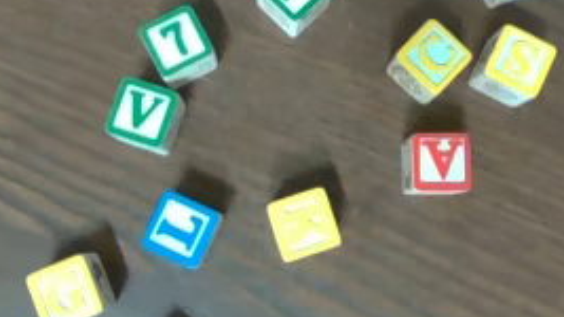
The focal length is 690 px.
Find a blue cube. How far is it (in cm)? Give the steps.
Pixel: (184, 222)
Edge pixels: (153, 218), (209, 243)
Size in pixels = sqrt((209 - 153)^2 + (243 - 218)^2) = 61 px
Actual size ≈ 3.0 cm
Depth = focal length * actual size / size in pixels = 690 * 3.0 / 61 = 33.9 cm
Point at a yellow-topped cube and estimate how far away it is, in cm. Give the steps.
Pixel: (303, 216)
Edge pixels: (294, 194), (314, 254)
Size in pixels = sqrt((314 - 294)^2 + (254 - 194)^2) = 63 px
Actual size ≈ 3.1 cm
Depth = focal length * actual size / size in pixels = 690 * 3.1 / 63 = 34.0 cm
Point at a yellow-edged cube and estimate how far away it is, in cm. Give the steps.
Pixel: (72, 292)
Edge pixels: (36, 305), (107, 277)
Size in pixels = sqrt((107 - 36)^2 + (305 - 277)^2) = 76 px
Actual size ≈ 3.5 cm
Depth = focal length * actual size / size in pixels = 690 * 3.5 / 76 = 31.8 cm
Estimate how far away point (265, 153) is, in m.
0.38
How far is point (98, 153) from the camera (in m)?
0.37
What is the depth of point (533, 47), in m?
0.35
